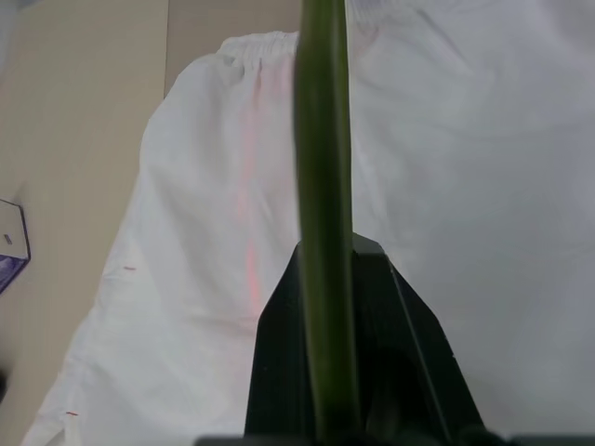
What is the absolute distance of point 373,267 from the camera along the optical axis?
0.07m

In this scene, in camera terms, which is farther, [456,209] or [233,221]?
[233,221]

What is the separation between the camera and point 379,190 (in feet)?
0.65

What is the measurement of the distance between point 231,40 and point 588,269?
27.1cm

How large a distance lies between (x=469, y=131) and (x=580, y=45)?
6.2 centimetres

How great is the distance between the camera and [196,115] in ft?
0.89

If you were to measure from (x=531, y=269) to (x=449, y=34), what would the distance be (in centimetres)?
13.7

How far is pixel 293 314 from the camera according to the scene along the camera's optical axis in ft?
0.22

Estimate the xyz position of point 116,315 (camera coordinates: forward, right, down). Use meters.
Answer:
(0.277, -0.136, 0.072)

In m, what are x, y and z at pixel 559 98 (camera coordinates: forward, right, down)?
(0.172, 0.125, -0.058)

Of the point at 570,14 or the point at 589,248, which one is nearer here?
the point at 589,248

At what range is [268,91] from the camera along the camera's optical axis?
256 mm

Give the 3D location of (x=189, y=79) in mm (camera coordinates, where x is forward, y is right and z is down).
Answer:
(265, -77, -103)

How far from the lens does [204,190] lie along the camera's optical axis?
0.26 m

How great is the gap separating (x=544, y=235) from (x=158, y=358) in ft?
0.76

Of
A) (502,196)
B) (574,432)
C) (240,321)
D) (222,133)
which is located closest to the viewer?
(574,432)

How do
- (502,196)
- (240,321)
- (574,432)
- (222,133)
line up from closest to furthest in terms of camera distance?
(574,432) → (502,196) → (240,321) → (222,133)

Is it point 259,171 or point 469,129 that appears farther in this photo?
point 259,171

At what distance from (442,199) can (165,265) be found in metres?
0.18

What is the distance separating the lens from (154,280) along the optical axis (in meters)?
0.26

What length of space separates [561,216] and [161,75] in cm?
35.2

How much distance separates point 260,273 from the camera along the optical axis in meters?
0.22

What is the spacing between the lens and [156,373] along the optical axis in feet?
0.79
